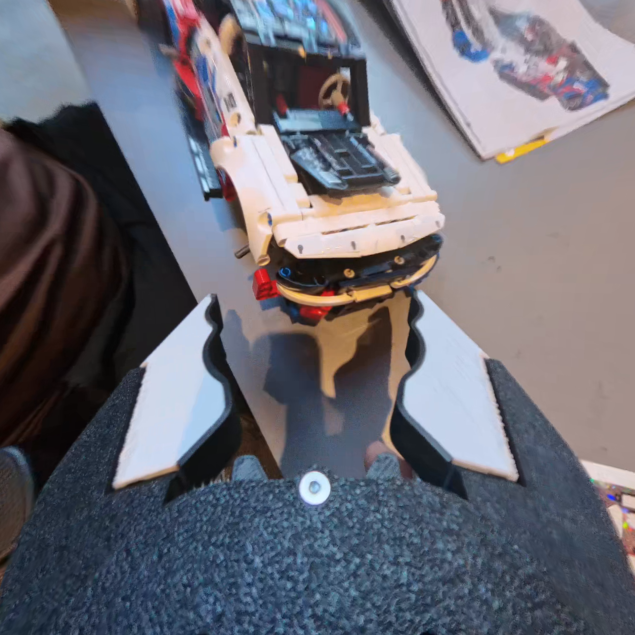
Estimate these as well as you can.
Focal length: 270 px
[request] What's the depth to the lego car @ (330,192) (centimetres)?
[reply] Approx. 12.6cm
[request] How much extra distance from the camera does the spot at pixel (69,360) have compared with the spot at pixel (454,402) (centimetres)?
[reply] Approx. 17.1cm
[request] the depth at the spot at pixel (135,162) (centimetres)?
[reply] Approx. 23.3cm
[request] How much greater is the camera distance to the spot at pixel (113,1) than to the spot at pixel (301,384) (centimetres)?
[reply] Approx. 10.4cm
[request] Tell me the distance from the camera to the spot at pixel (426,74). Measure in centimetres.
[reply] Approx. 25.5cm
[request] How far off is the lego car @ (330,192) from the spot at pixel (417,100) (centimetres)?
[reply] Approx. 20.5cm
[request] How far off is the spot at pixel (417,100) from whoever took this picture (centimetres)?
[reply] Approx. 24.7cm
